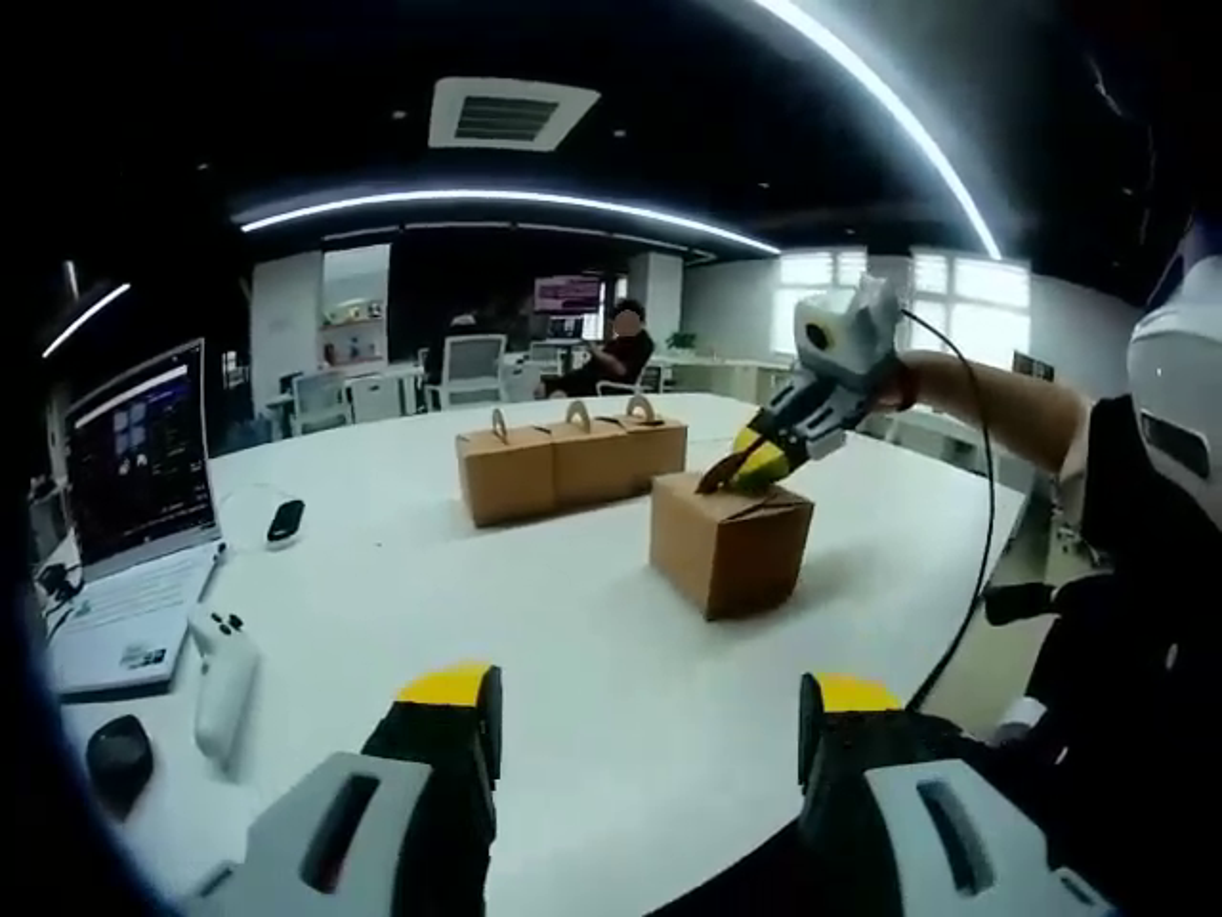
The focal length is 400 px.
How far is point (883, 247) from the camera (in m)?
3.554
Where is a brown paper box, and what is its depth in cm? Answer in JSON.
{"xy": [728, 549], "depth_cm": 27.4}
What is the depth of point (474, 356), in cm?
240.9
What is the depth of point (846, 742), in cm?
6.8
